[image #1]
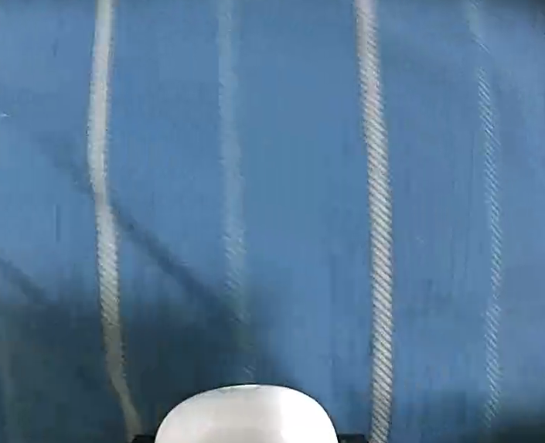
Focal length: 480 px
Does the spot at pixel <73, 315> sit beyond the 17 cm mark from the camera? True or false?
false
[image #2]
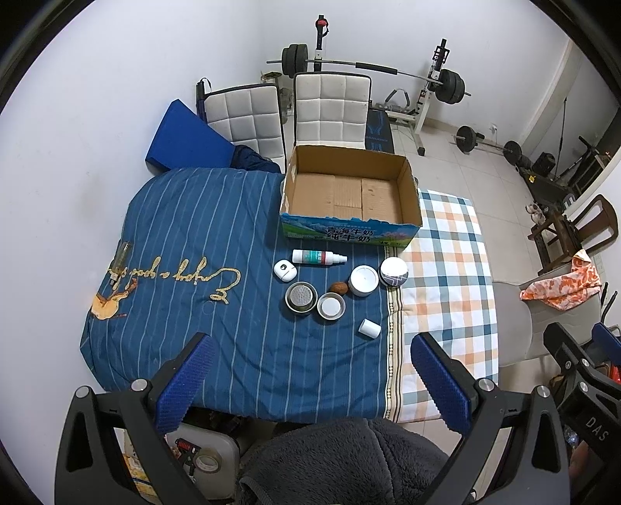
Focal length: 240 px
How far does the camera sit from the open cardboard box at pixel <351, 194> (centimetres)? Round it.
68 cm
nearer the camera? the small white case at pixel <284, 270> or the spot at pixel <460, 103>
the small white case at pixel <284, 270>
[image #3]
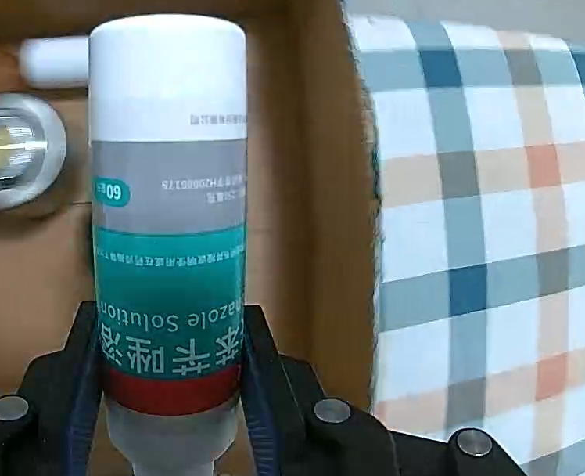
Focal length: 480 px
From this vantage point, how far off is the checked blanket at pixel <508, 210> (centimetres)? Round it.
31 cm
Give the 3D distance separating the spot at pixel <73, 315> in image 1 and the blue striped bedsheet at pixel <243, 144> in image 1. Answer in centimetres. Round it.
5 cm
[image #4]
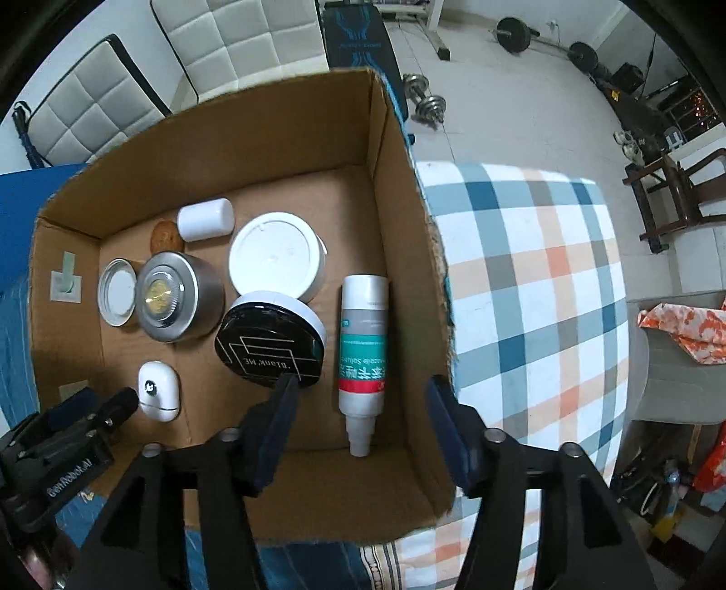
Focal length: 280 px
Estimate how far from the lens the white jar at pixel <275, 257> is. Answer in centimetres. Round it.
18 cm
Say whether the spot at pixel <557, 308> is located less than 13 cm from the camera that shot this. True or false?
false
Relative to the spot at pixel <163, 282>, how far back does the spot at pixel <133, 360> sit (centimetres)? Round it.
5 cm
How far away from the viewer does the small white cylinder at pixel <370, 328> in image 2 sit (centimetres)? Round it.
50 cm
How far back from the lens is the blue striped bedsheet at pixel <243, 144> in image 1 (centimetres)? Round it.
10 cm
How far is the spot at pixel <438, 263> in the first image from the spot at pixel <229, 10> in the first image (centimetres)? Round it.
7 cm
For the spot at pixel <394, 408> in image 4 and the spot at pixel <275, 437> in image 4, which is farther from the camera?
the spot at pixel <394, 408> in image 4
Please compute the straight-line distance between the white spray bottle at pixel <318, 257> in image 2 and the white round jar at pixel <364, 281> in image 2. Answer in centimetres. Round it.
12 cm
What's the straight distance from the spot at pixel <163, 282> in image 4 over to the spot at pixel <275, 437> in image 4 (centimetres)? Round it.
15 cm
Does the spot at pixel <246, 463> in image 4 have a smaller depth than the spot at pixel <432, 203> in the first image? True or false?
true
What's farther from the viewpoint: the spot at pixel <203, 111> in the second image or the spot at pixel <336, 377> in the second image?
the spot at pixel <203, 111> in the second image
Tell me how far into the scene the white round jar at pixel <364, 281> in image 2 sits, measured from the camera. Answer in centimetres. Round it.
54 cm
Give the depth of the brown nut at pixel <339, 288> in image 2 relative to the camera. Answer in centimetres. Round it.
55 cm
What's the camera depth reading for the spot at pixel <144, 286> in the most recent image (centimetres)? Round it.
17 cm
